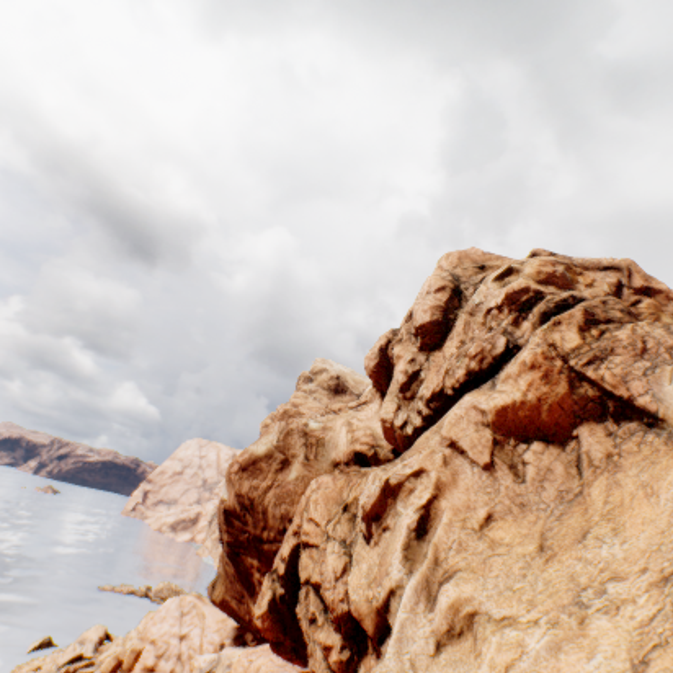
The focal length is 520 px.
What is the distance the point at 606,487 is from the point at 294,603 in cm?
1423

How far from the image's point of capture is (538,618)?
15.0m

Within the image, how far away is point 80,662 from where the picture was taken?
46.2 m

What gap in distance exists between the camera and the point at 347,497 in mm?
24175

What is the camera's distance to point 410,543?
18.2 meters

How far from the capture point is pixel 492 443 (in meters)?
20.2

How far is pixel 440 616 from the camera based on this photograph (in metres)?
15.8

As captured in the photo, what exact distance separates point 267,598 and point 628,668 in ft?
49.5

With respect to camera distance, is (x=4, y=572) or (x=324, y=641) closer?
(x=324, y=641)

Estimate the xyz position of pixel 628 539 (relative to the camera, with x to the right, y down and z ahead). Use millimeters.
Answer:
(8944, 6150, 16451)

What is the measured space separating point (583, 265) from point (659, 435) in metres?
14.3

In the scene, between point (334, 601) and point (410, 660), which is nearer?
point (410, 660)

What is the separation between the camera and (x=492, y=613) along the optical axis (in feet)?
50.6

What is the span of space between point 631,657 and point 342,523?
37.4 ft

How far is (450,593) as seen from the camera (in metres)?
16.0

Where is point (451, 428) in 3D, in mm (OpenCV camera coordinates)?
(4508, 3512, 20614)

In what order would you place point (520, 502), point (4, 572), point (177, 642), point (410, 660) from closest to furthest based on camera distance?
1. point (410, 660)
2. point (520, 502)
3. point (177, 642)
4. point (4, 572)

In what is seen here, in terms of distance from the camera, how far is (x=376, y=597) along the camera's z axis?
18.1m

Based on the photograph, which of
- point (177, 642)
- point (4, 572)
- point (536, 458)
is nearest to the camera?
point (536, 458)

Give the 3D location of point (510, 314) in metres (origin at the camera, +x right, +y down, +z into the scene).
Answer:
(7.85, -1.04, 23.30)

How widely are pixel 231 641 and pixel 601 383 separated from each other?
3653 cm

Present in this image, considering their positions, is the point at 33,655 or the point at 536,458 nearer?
the point at 536,458

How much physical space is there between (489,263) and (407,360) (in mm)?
8705
